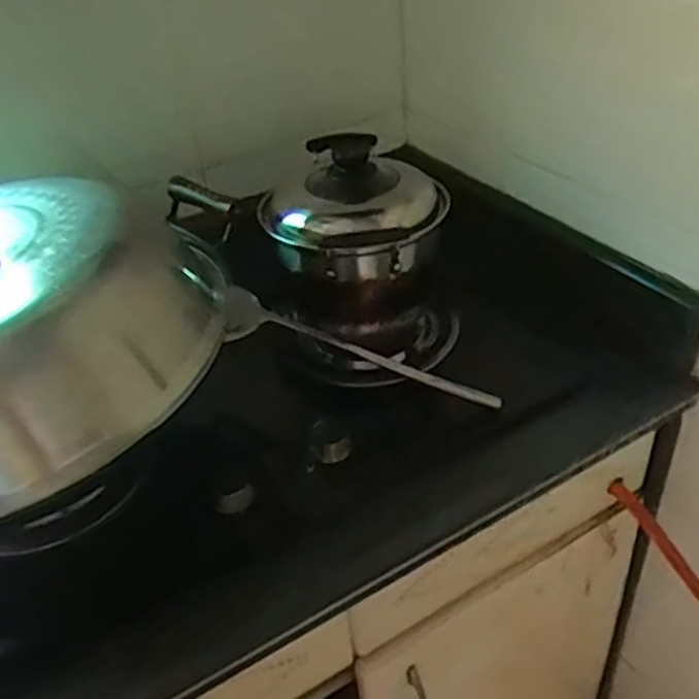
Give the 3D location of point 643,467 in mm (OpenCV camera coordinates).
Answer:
(356, 143, 894)

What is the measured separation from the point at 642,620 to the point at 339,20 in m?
1.117

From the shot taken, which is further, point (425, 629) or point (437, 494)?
point (425, 629)

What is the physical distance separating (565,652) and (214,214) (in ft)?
2.583

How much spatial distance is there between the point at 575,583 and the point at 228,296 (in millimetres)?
597

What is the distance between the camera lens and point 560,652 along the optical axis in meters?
1.039

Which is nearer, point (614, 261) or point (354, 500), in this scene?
point (354, 500)

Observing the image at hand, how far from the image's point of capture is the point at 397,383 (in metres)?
0.832

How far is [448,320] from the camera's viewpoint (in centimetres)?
88.4

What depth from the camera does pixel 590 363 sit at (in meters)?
0.801

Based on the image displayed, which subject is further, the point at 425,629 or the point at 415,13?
the point at 415,13

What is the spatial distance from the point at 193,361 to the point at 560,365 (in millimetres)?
409

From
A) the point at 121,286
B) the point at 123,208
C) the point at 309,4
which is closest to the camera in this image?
the point at 121,286

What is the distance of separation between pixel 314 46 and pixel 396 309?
711 millimetres

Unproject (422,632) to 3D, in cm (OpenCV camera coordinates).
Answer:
(8.1, 31.4, 81.9)

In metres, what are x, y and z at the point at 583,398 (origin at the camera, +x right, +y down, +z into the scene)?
(0.249, 0.052, 0.788)

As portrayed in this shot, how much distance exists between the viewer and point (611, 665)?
1197mm

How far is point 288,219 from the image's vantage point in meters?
0.800

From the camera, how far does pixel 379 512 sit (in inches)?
28.44

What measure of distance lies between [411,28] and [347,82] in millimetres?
327

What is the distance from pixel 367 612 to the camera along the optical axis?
735 mm

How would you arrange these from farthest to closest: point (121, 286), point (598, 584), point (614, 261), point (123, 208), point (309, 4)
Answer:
point (309, 4) > point (598, 584) > point (614, 261) > point (123, 208) > point (121, 286)

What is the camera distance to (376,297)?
80.0 cm
